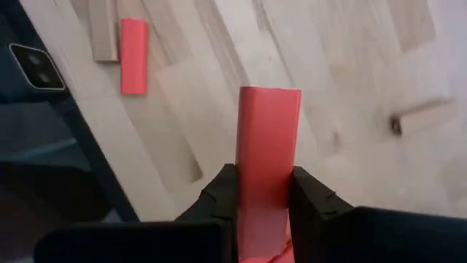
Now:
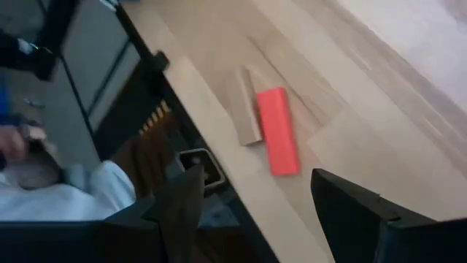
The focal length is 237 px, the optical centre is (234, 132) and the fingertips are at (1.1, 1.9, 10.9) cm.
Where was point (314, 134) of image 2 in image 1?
[163, 69]
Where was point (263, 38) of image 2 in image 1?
out of view
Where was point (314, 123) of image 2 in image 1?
[164, 60]
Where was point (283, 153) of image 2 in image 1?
[135, 77]
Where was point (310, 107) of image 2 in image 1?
[165, 47]
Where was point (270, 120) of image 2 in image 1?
[129, 46]
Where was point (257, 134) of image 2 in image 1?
[113, 54]
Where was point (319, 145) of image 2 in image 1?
[164, 79]
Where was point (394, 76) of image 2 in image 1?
[223, 46]
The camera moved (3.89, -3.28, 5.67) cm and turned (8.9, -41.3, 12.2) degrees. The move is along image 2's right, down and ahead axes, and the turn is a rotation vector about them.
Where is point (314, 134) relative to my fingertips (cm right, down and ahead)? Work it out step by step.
Same point in image 1: (163, 69)
Lens distortion: small
Without the rotation = (163, 69) rotated by (-8.9, 41.3, -12.2) degrees = (333, 104)
Parallax in y = 104 - 134 = -30 px
Pixels from centre = 104 - 132 = -28 px
Depth = (focal length * move down - pixels from centre * move ahead) / parallax = (237 * (-3.28) - (-28) * 5.67) / (-30) = (-777.36 - (-158.76)) / (-30) = -618.6 / (-30) = 20.6 cm
Right of the camera = (x - centre x) * depth / focal length = (314 - 234) * 20.6 / 237 = 7.0 cm
Down from the camera = (y - centre y) * depth / focal length = (134 - 132) * 20.6 / 237 = 0.2 cm
Offset = (right, down, depth) - fingertips = (7.0, 0.2, 20.6) - (1.1, 1.9, 10.9) = (5.9, -1.7, 9.7) cm
Between the fingers? no
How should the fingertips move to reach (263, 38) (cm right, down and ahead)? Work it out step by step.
Same point in image 1: out of view, so can't triangulate
Depth ~ 22.9 cm
Right of the camera = (x - centre x) * depth / focal length = (263 - 234) * 22.9 / 237 = 2.8 cm
Down from the camera = (y - centre y) * depth / focal length = (38 - 132) * 22.9 / 237 = -9.1 cm
Offset = (right, down, depth) - fingertips = (2.8, -9.1, 22.9) - (1.1, 1.9, 10.9) = (1.7, -11.0, 12.0) cm
Between the fingers? no
